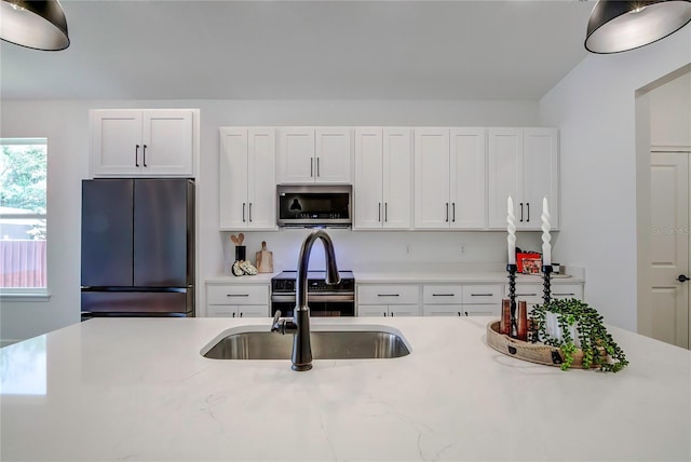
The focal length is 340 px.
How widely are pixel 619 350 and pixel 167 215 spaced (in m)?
2.93

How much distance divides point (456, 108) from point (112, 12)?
3.14 metres

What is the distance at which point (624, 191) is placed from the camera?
2553 mm

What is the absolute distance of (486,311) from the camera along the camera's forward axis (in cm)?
310

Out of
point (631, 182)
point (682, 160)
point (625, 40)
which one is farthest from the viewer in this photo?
point (682, 160)

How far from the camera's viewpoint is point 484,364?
98 centimetres

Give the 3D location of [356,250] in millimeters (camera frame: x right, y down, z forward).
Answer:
(123, 216, 3682)

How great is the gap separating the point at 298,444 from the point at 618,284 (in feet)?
9.78

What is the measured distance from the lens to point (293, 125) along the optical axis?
146 inches

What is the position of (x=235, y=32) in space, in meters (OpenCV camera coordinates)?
(-0.82, -1.49, 2.56)

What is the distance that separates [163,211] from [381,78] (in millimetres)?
2277

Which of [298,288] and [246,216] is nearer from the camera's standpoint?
[298,288]

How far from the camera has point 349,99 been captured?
3693 millimetres

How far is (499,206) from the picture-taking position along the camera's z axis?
338 cm

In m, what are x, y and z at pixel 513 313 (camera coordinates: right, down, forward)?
(0.57, 0.28, 1.16)

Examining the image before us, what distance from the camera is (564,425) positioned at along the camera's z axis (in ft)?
2.16

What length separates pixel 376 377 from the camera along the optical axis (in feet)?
2.89

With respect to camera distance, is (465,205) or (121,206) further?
(465,205)

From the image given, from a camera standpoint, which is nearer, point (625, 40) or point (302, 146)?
point (625, 40)

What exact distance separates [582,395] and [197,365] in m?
0.99

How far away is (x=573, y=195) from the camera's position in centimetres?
319

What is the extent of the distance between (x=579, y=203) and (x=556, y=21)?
1556mm

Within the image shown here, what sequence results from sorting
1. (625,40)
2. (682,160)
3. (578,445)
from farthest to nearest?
(682,160), (625,40), (578,445)
